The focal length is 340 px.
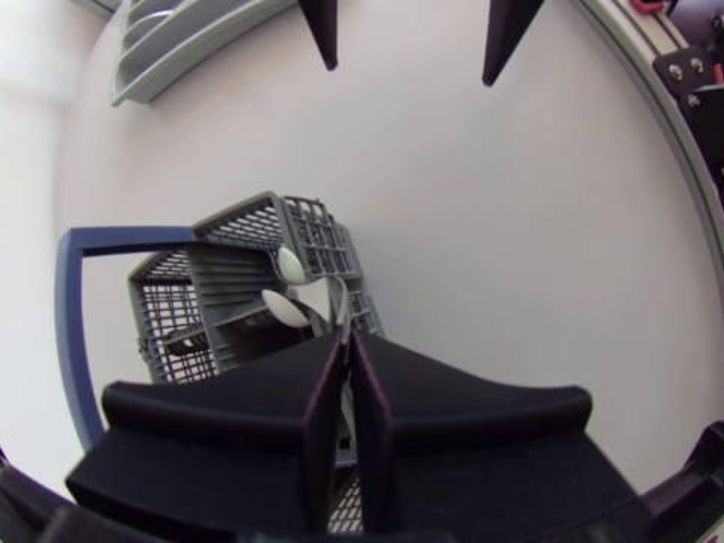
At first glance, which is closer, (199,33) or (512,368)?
(512,368)

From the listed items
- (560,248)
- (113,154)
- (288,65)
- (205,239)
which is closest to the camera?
(205,239)

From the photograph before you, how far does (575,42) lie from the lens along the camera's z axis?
22.2cm

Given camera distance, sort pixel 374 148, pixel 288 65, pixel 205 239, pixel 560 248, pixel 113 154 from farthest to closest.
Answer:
pixel 113 154 > pixel 288 65 > pixel 374 148 > pixel 560 248 > pixel 205 239

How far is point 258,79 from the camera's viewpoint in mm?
321

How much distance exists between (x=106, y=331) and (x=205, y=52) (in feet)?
1.388

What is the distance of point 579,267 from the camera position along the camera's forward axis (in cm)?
23.1

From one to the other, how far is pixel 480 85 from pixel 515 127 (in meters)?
0.049

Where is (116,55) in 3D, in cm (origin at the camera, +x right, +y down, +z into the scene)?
(-37.0, -32.1, 33.9)

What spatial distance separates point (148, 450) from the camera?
0.037m

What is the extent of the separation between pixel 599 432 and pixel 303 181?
0.353 meters

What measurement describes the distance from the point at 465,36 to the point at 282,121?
0.652 ft

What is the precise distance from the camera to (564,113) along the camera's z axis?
0.231 meters

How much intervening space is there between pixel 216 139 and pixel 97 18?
998mm

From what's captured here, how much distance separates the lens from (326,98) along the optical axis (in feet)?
0.970

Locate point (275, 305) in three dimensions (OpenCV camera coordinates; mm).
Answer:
(-42, 17, 163)

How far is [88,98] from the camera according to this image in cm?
46.2

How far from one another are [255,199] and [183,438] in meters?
0.155

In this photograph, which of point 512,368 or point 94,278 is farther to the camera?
point 94,278

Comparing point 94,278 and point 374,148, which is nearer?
point 374,148

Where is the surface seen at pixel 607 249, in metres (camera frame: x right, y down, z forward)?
(0.197, -0.013, 0.224)

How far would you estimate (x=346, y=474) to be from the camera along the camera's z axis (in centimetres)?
23.2

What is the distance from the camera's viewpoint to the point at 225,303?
0.212 meters
